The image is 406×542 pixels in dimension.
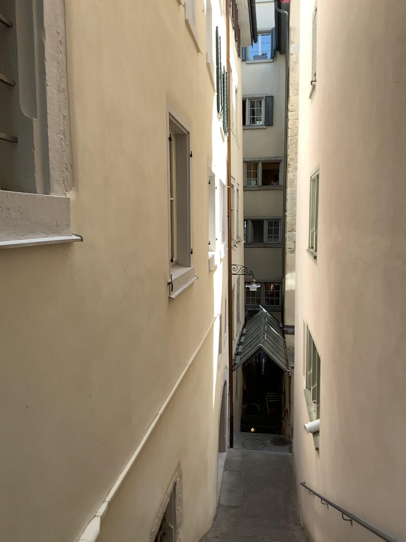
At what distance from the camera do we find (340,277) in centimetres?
423

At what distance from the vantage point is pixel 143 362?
3365 mm

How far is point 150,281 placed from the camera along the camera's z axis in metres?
3.55

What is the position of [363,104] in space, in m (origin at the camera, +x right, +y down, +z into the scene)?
(1.23, -1.27, 3.45)

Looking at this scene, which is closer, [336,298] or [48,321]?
[48,321]

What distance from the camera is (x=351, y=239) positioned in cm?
380

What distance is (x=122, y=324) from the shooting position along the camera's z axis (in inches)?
113

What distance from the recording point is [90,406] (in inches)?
93.5

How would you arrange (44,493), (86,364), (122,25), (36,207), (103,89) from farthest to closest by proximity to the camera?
(122,25) → (103,89) → (86,364) → (44,493) → (36,207)

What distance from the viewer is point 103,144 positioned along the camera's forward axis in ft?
8.15

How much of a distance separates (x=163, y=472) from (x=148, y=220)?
2.29 meters

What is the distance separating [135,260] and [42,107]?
4.57 ft

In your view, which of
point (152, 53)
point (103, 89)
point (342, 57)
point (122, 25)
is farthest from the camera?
point (342, 57)

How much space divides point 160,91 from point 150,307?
1.82m

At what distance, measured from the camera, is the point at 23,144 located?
1.85 m

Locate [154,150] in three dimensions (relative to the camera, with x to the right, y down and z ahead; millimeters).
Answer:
(-401, -964, 3652)

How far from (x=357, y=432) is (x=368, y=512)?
550mm

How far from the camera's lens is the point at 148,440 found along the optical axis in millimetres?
3582

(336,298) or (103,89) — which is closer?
(103,89)

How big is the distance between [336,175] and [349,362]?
180 centimetres

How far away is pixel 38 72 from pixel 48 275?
2.74ft

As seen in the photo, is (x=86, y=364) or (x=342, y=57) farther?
(x=342, y=57)

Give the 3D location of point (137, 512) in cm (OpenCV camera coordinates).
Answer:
(-49, 178, 330)
